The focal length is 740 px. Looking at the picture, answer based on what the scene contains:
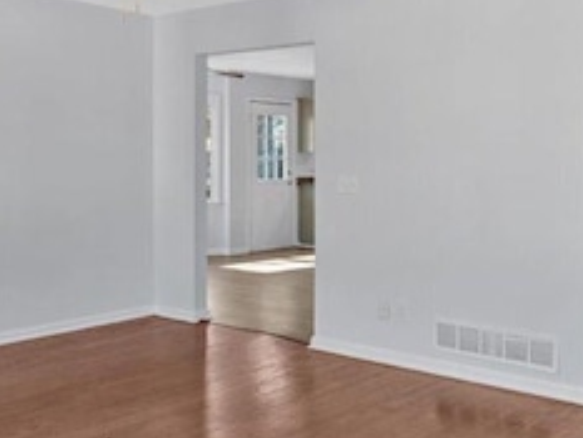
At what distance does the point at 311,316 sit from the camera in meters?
6.23

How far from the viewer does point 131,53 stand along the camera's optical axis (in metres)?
6.34

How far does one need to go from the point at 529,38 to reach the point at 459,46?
18.8 inches

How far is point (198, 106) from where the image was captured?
6173mm

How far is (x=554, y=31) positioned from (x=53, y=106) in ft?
12.4

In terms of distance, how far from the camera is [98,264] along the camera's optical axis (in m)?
6.23

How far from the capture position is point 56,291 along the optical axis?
19.6ft

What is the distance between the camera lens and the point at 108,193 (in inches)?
246

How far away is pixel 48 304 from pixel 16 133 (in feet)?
4.25

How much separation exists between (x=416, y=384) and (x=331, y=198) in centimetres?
143

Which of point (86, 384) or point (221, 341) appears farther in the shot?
point (221, 341)

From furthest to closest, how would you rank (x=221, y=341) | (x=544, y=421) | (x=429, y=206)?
(x=221, y=341) > (x=429, y=206) > (x=544, y=421)

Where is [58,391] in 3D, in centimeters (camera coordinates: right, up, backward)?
(-130, -98, -453)

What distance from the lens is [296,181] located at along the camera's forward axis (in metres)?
10.9

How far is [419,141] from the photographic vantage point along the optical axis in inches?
182

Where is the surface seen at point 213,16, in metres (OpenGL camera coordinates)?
(-0.59, 1.62, -5.92)

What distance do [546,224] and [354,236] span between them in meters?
1.43

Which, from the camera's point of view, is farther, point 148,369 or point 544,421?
point 148,369

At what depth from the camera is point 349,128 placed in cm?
502

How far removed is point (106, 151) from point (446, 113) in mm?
2995

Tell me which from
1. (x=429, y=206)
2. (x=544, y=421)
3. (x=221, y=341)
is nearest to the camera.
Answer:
(x=544, y=421)

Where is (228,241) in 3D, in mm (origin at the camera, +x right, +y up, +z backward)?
(-789, -283, -10236)
